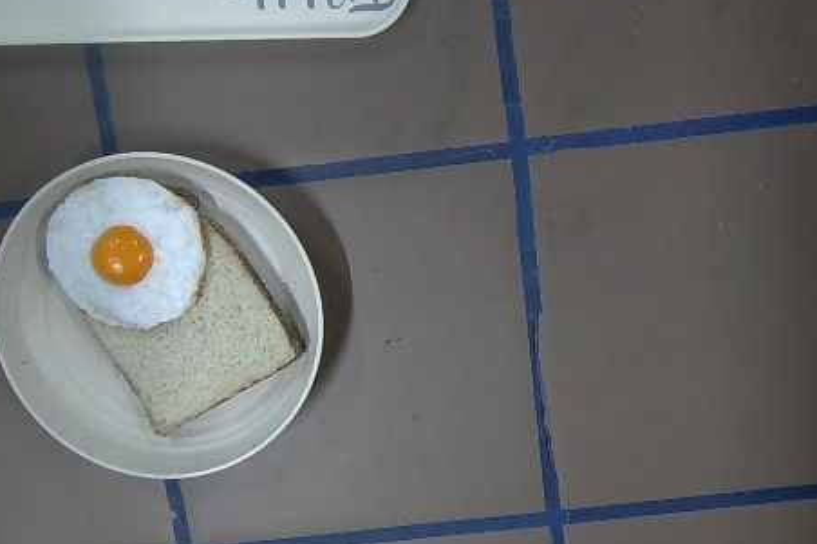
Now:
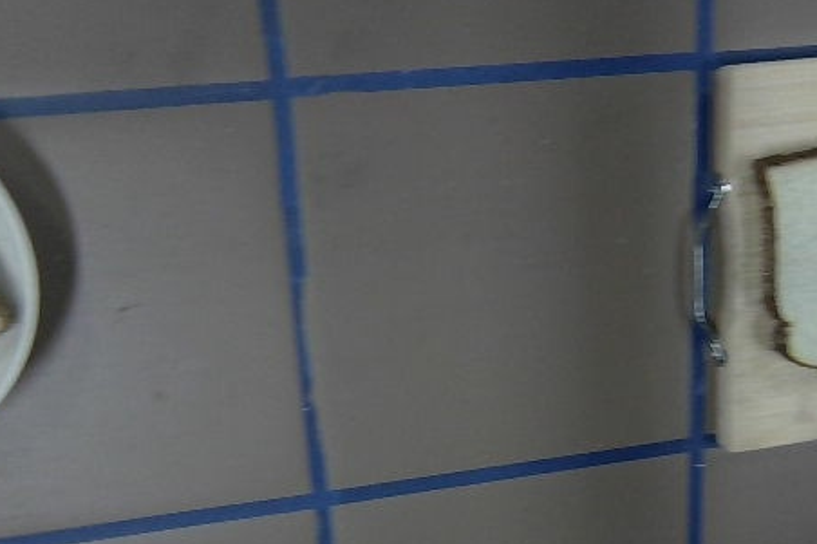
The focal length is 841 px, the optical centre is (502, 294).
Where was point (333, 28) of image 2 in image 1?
[566, 93]
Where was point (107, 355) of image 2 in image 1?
[373, 381]
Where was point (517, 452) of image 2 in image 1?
[736, 481]
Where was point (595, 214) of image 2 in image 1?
[810, 251]
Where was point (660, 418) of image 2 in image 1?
out of view
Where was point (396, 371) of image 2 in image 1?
[621, 400]
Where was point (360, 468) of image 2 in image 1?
[587, 491]
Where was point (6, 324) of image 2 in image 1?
[297, 353]
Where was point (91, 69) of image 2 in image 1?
[367, 141]
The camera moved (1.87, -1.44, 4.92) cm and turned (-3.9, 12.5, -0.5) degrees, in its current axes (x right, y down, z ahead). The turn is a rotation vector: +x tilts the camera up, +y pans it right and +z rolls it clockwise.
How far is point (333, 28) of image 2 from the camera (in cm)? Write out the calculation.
Same point in image 1: (566, 93)
Lens distortion: small
Without the rotation = (566, 93) rotated by (3.9, -12.5, 0.5) degrees = (383, 29)
Parallax in x = 383 - 333 = 50 px
Pixels from centre = 383 - 502 = -119 px
Depth = (focal length × move right - pixels from centre × move ahead) / parallax = (841 × 1.87 - (-119) × 4.92) / 50 = (1572.67 - (-585.48)) / 50 = 2158.15 / 50 = 43.2 cm
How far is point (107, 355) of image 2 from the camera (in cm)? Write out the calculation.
Same point in image 1: (373, 381)
Lens distortion: small
Without the rotation = (373, 381) rotated by (3.9, -12.5, 0.5) degrees = (176, 325)
Parallax in x = 176 - 107 = 69 px
Pixels from centre = 176 - 502 = -326 px
Depth = (focal length × move right - pixels from centre × move ahead) / parallax = (841 × 1.87 - (-326) × 4.92) / 69 = (1572.67 - (-1603.92)) / 69 = 3176.59 / 69 = 46.0 cm
